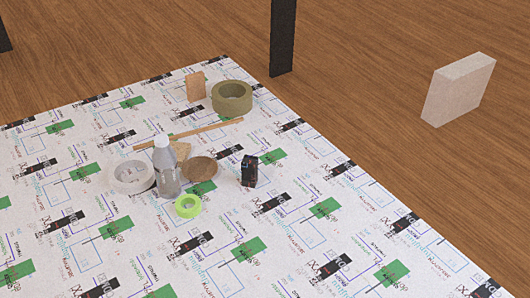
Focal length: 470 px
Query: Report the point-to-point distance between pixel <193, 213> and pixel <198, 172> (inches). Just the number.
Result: 5.3
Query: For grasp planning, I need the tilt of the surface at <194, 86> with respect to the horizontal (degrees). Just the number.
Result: 90
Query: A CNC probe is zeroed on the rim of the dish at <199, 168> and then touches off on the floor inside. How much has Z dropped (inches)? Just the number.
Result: 0.5
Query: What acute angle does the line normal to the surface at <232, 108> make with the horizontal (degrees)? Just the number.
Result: 0
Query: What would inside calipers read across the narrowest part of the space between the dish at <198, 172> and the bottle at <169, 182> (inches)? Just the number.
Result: 0.7
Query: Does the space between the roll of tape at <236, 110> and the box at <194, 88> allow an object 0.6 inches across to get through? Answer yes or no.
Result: yes
